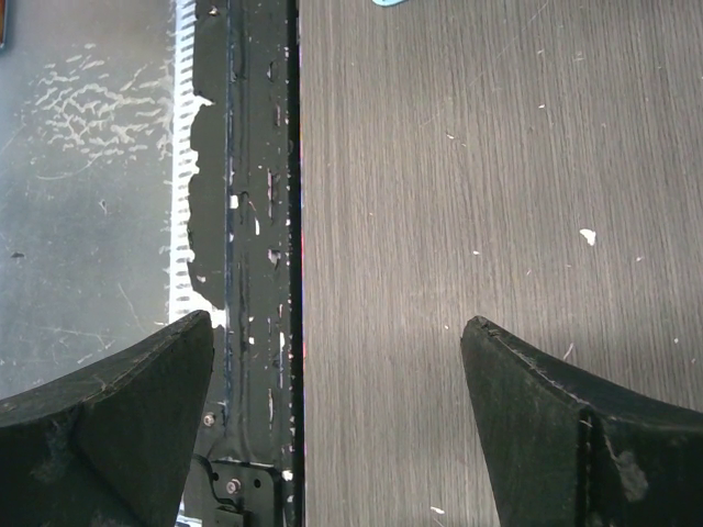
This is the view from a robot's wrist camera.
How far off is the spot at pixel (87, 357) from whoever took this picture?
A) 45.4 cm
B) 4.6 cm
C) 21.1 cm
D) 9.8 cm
A
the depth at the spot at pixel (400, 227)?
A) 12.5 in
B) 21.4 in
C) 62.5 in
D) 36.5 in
A
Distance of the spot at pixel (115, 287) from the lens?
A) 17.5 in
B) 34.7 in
A
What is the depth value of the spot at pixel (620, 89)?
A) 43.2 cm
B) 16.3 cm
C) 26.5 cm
C
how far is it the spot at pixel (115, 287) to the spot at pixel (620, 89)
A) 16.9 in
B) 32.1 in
A
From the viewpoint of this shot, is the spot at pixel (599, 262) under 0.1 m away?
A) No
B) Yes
A
